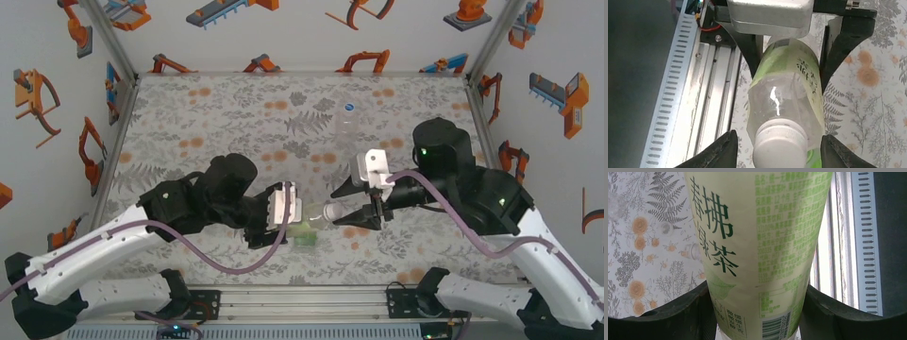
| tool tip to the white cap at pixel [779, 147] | 0.4 cm |
